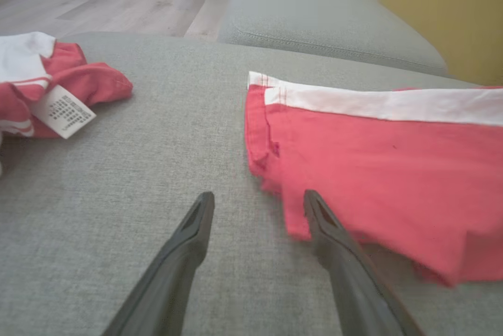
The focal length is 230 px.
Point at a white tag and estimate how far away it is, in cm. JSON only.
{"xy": [60, 110], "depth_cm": 14.3}
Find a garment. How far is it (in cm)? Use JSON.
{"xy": [426, 162], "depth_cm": 15.5}
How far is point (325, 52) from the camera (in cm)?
47.1
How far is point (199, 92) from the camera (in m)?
0.203
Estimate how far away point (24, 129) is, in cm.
12.1
